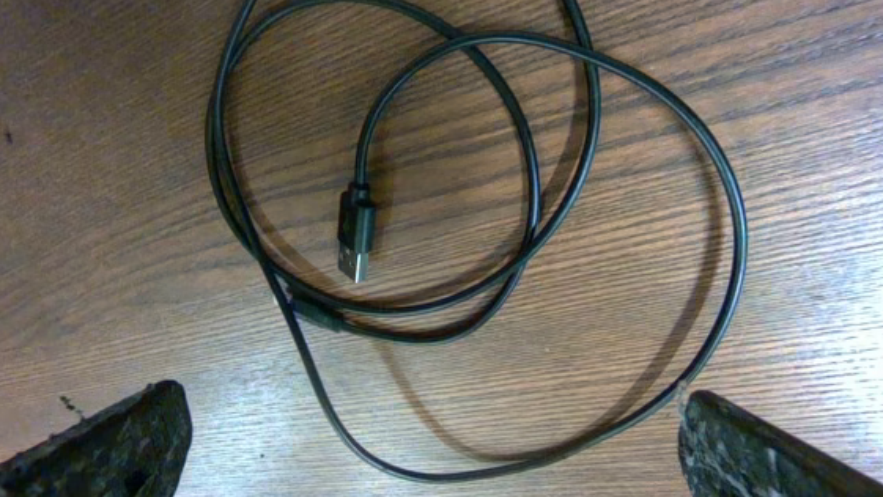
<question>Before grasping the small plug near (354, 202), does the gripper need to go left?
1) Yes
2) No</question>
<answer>1</answer>
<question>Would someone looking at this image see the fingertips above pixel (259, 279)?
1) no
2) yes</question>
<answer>1</answer>
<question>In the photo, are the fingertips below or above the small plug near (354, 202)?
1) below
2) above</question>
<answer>1</answer>
